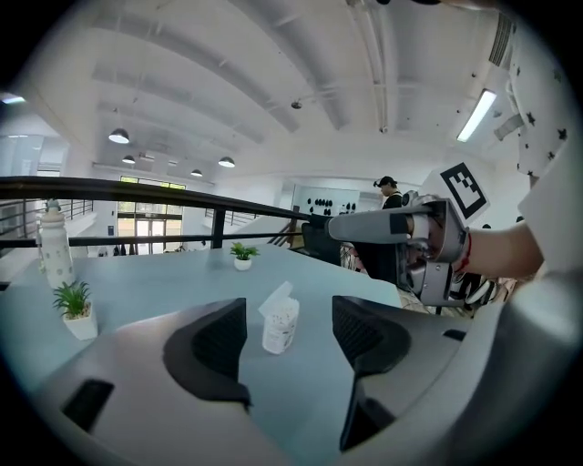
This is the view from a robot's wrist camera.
So is the container at [281, 328] further from the camera than 0.4 m, would you say? True or false?
false
need distance the spot at [218, 168] to the container at [281, 328]
[m] Tell me briefly.
Somewhere around 7.35 m.
how far away is the spot at [192, 126] from the camera in this shot
[m] Tell me briefly.
Estimated at 3.01 m.
From the spot at [313, 207], how far is the spot at [372, 190]? [m] Tell me briefly.
About 2.20 m, straight-line.
Determine the additional camera distance of the spot at [218, 168] over the spot at [328, 191]. [m] Tell me briefly.
The gap is 0.81 m.
From the camera, how far is the spot at [198, 211]? [m] Tell me briefly.
5.30 m or so.
Straight-line distance, the spot at [192, 126] to the spot at [328, 191]? [m] Tell me briefly.
That's roughly 5.10 m.
